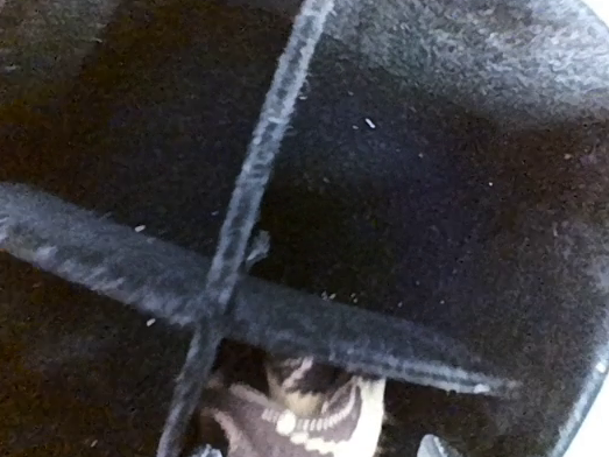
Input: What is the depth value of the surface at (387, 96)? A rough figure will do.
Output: That's 12 cm.
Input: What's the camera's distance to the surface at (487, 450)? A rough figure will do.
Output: Roughly 8 cm.
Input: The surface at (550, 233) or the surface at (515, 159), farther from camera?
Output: The surface at (515, 159), I'd say.
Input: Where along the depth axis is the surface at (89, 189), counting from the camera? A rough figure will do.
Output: Around 11 cm.
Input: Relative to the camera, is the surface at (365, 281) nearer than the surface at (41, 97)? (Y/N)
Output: N
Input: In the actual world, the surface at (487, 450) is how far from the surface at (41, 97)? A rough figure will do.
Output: About 16 cm, straight-line.
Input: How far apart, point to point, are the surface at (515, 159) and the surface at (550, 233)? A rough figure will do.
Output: Estimated: 4 cm.
